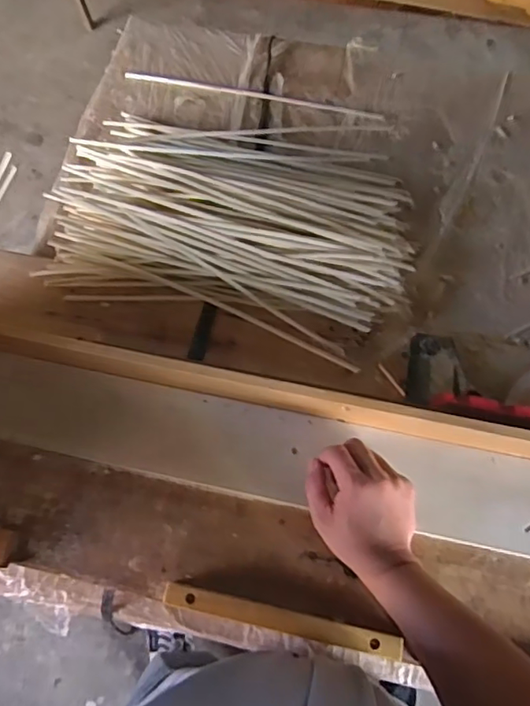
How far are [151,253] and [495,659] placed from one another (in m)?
0.61

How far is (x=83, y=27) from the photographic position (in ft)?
6.93

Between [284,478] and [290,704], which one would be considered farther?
[284,478]

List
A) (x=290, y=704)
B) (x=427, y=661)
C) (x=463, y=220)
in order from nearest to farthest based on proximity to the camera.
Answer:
(x=290, y=704), (x=427, y=661), (x=463, y=220)

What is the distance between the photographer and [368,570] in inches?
20.24

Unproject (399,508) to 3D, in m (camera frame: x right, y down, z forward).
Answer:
(0.126, 0.146, 0.532)

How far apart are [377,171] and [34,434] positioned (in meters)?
0.66

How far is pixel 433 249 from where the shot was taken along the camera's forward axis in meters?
0.86

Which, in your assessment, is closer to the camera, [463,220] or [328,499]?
[328,499]

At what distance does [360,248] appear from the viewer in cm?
76.4

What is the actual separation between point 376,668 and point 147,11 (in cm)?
236.2

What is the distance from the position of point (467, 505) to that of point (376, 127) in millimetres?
647

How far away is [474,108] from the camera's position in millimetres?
1013

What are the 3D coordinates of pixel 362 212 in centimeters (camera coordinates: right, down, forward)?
(14.0, -20.5, 81.7)

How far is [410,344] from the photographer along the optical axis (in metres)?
0.75

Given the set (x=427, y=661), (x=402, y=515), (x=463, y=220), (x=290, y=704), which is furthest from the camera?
(x=463, y=220)

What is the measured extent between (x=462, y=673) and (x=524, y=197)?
71.7 cm

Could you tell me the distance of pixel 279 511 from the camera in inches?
22.73

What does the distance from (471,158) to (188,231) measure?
49.5 cm

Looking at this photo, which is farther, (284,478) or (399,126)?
(399,126)

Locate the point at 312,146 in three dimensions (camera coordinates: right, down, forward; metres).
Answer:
(0.077, -0.343, 0.926)

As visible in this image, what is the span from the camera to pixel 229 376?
23.96 inches

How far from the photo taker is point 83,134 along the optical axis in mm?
942
